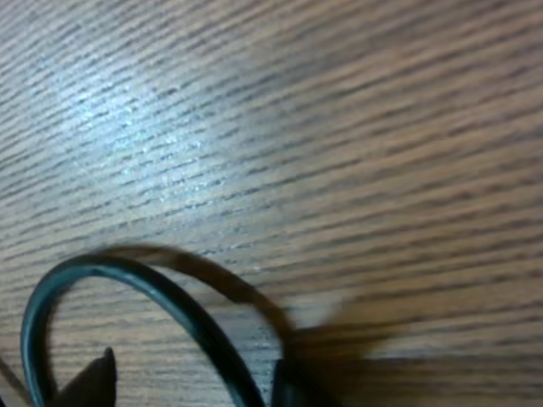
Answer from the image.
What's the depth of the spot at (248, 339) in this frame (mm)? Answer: 98 millimetres
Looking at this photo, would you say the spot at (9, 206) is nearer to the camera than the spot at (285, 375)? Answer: no
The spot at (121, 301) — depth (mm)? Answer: 109 millimetres
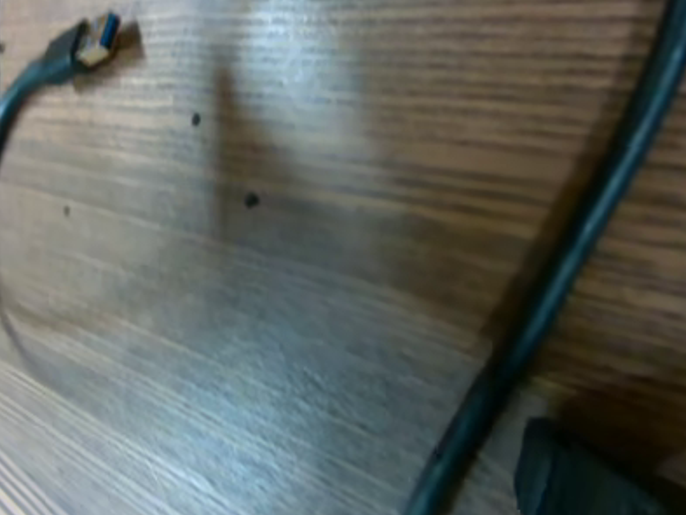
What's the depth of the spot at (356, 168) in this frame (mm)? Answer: 119 millimetres
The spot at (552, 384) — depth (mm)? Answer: 103 millimetres
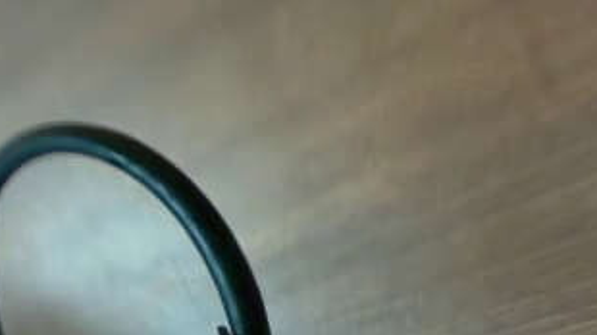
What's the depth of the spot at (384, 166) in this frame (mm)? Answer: 263 millimetres
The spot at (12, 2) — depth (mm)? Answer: 349 millimetres
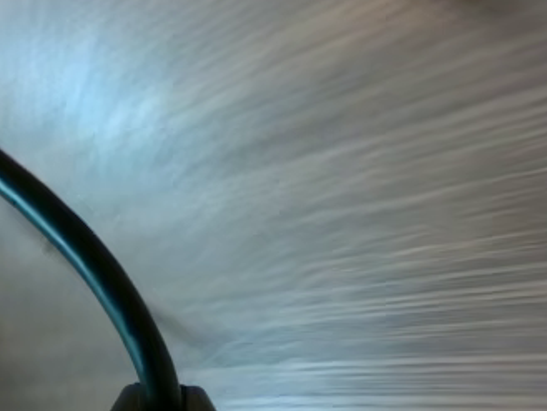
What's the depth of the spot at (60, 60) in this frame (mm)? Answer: 169 millimetres
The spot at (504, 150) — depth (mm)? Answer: 138 millimetres
